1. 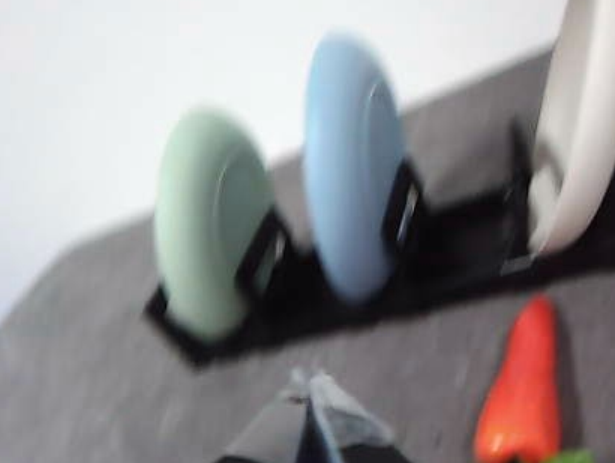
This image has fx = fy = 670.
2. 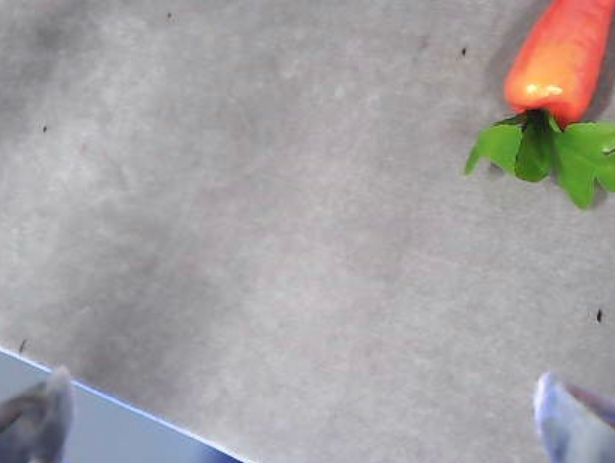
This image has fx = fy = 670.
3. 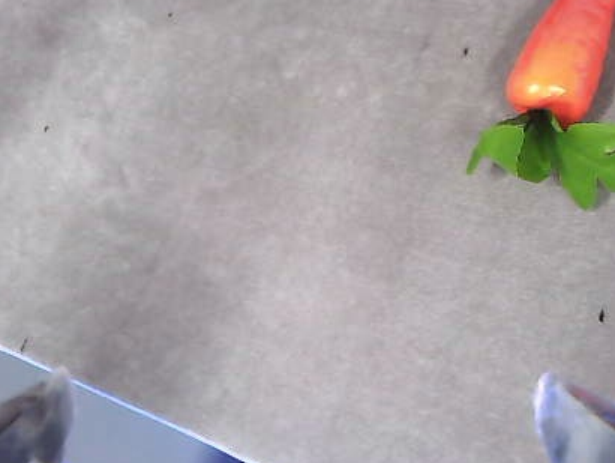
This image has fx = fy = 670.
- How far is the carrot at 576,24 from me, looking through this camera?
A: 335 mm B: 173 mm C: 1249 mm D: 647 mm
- A
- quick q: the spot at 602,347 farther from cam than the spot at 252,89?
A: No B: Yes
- A
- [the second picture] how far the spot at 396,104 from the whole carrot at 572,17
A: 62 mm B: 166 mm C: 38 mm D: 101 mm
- D
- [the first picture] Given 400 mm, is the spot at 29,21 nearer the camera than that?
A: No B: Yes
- A
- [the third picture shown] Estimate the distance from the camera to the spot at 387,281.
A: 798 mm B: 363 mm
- B
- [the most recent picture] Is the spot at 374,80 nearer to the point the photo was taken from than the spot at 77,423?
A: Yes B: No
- A
